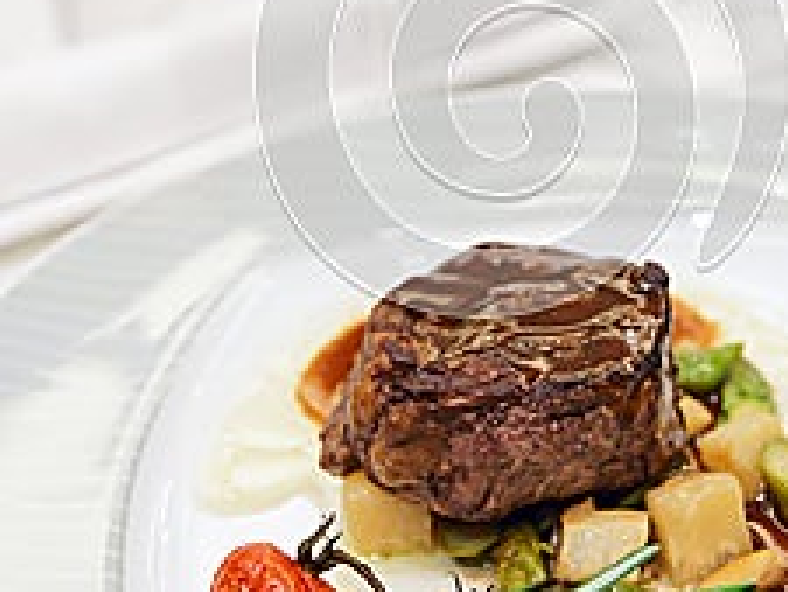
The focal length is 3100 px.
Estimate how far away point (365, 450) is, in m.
0.730
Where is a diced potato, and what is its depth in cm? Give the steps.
Position in the image: (698, 527)
Edge pixels: (684, 586), (709, 474)
Apparent span = √((709 - 684)² + (586 - 474)²) = 115 px
Actual span ≈ 2.6 cm
Depth = focal length × actual span / apparent span = 3100 × 2.6 / 115 = 70.1 cm
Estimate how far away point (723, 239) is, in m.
0.833
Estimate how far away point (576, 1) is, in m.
0.947
